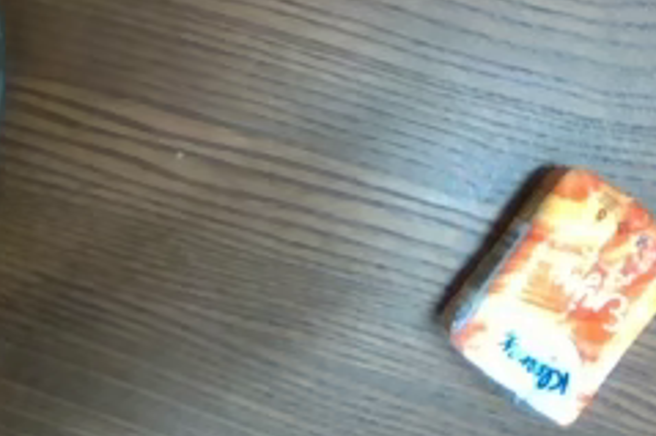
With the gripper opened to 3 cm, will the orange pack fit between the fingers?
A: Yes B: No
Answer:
B: No
